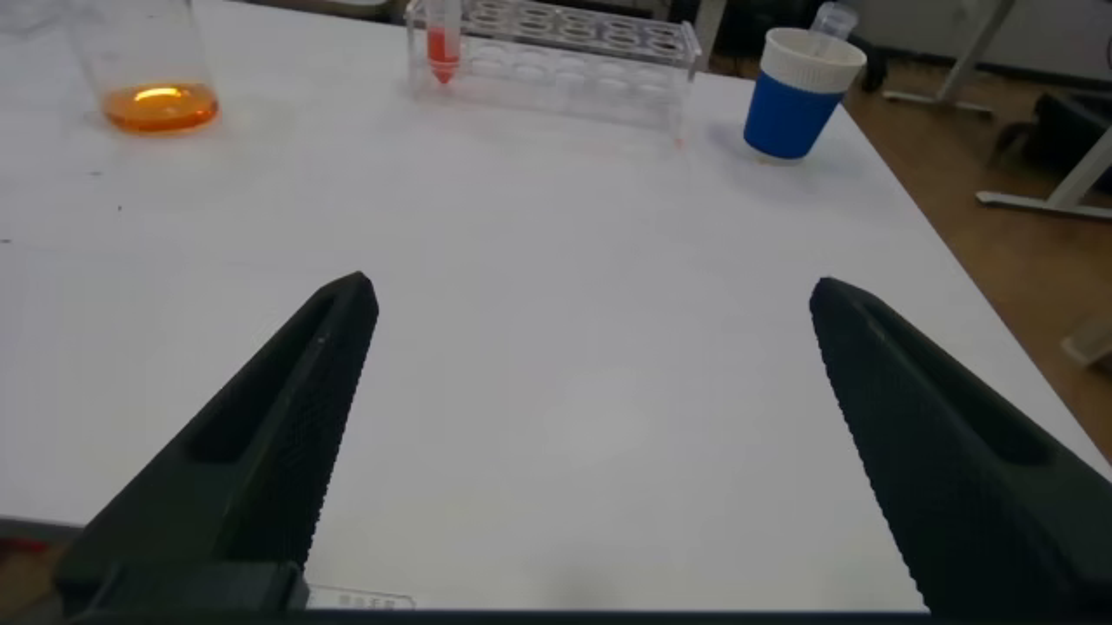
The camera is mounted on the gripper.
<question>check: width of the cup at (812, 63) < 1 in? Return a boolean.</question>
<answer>False</answer>
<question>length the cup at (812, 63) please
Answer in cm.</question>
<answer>10.3</answer>
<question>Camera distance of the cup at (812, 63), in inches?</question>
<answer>16.4</answer>
